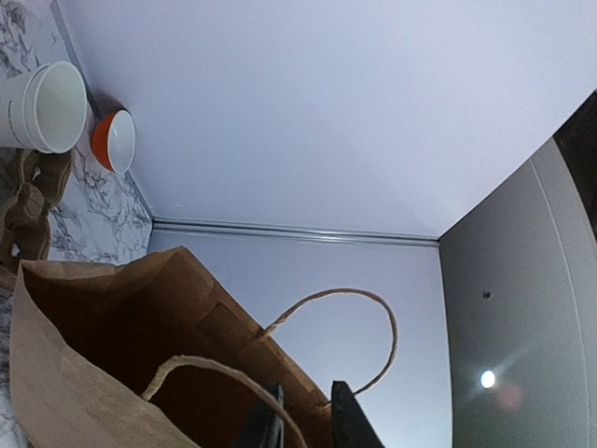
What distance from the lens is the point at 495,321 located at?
6.175ft

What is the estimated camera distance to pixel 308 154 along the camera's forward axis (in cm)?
66.2

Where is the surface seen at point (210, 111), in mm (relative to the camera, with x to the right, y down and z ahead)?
(-174, -219, 537)

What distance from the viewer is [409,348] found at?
88.7 cm

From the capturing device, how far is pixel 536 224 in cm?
160.4

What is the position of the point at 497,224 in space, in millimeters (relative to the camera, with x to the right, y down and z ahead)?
(1358, -40, 1932)

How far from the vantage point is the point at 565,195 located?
1393mm

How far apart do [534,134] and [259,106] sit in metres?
0.597

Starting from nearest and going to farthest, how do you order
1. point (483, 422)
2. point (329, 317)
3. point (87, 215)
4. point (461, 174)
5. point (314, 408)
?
point (314, 408) < point (87, 215) < point (461, 174) < point (329, 317) < point (483, 422)

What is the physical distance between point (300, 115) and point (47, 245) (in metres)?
0.468

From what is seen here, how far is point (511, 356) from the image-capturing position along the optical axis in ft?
5.570

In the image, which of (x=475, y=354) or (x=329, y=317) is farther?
(x=475, y=354)

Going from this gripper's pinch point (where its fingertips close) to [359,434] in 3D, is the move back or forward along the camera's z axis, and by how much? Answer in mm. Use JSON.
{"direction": "back", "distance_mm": 31}

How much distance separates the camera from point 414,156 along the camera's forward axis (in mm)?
663

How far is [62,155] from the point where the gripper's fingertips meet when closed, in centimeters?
44.4

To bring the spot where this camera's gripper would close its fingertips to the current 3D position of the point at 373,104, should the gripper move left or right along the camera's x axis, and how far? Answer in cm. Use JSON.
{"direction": "right", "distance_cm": 12.4}

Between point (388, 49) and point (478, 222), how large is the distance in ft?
6.817

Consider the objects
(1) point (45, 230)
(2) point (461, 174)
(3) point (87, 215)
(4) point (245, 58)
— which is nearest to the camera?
(1) point (45, 230)

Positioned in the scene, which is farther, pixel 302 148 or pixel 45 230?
pixel 302 148

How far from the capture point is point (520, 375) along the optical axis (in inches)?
62.68

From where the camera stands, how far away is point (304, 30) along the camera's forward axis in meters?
0.395

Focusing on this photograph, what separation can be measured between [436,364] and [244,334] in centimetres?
86.8

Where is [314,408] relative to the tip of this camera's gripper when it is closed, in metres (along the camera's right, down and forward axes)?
(0.007, 0.085, 0.126)

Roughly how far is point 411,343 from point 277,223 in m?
0.560

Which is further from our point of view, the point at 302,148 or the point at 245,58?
the point at 302,148

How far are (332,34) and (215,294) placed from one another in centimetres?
39.5

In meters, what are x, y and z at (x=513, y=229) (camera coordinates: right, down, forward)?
(1.398, -0.007, 1.790)
